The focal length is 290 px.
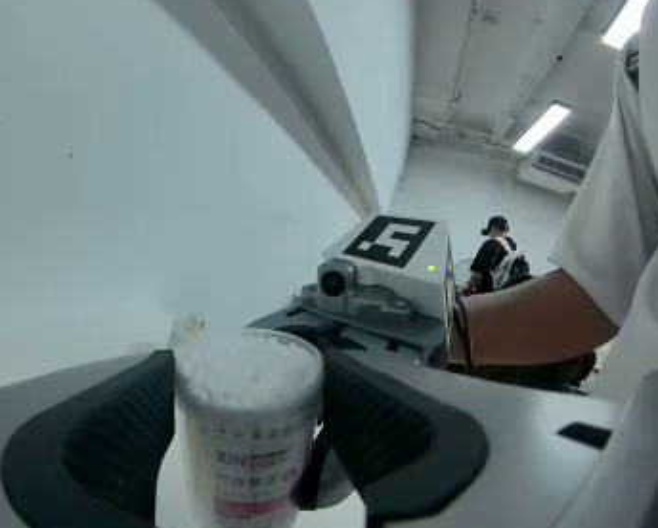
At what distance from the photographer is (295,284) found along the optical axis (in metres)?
1.616

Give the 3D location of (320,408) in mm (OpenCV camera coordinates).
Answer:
(-1, 54, 108)

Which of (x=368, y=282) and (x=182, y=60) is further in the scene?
(x=182, y=60)

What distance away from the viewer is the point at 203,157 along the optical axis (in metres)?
0.559

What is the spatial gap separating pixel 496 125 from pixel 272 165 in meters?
3.876

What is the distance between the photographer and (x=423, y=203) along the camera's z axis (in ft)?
14.643

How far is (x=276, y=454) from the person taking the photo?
3.95 inches

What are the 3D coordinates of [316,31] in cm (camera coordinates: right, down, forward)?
(0.2, -52.2, 53.5)

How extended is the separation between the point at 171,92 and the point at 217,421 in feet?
1.745

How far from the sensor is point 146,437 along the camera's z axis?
7.3cm

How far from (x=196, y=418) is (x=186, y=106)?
0.553m

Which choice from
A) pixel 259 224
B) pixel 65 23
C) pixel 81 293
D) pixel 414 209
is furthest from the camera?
pixel 414 209

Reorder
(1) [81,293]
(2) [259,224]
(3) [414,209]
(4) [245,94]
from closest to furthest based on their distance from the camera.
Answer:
1. (1) [81,293]
2. (4) [245,94]
3. (2) [259,224]
4. (3) [414,209]

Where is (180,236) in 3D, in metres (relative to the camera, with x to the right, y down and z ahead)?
(-0.325, -0.054, 0.582)

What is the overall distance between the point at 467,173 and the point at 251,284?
441.3 centimetres

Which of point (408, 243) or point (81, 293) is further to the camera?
point (81, 293)

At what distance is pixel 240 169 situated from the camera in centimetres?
71.4

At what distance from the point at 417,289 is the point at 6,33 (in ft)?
1.595

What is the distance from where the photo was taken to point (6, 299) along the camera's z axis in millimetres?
253

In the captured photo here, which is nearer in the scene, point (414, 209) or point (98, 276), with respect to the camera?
point (98, 276)

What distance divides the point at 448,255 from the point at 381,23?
50.83 inches

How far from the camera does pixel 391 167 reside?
108.41 inches

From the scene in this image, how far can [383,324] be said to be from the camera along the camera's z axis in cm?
19.5
